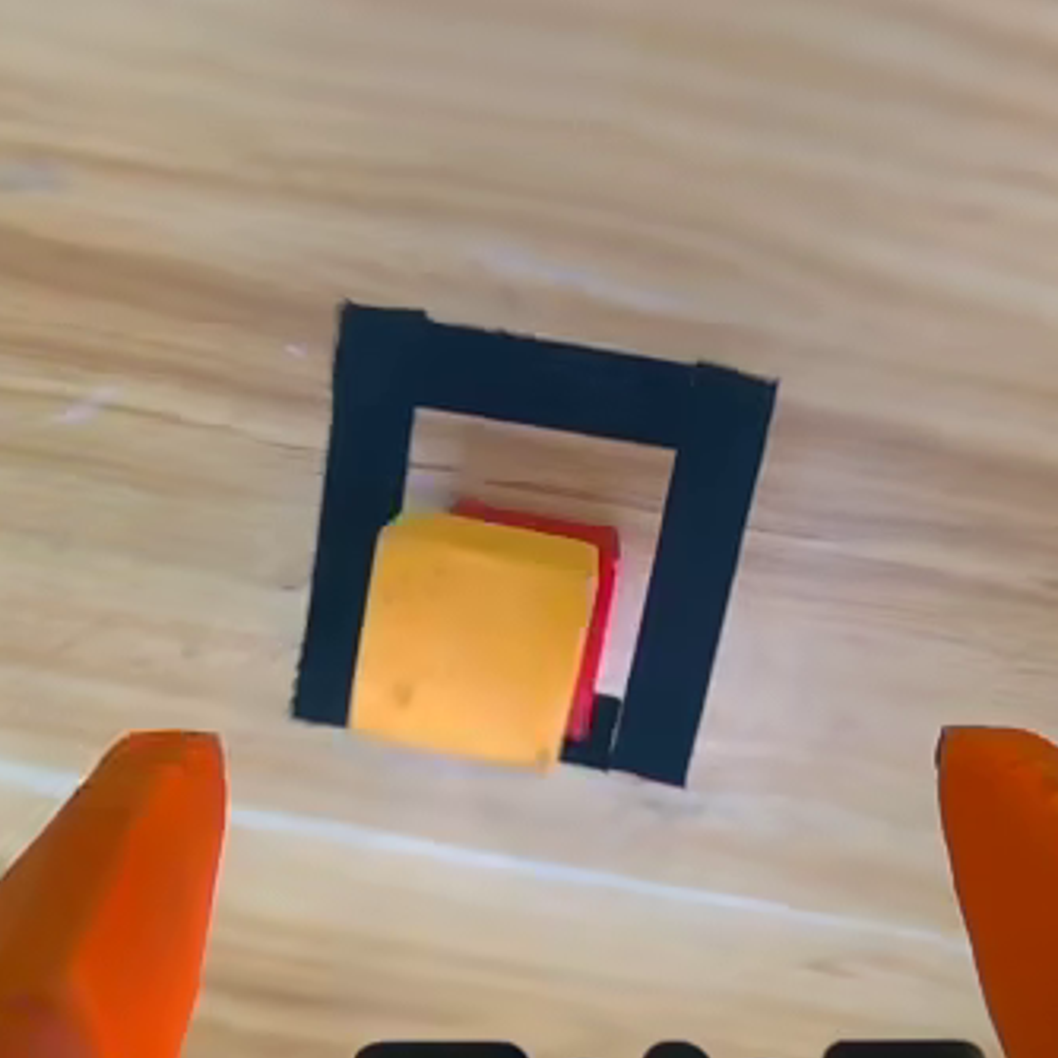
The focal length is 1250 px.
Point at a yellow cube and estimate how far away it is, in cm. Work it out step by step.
Location: (476, 606)
Edges: (449, 753), (495, 523)
Apparent span = sqrt((495 - 449)^2 + (753 - 523)^2) = 235 px
Real span: about 4.5 cm
Distance = focal length * real span / apparent span = 1250 * 4.5 / 235 = 23.9 cm
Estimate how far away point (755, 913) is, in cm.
32.7
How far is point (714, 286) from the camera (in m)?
0.281
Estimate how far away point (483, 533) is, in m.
0.241
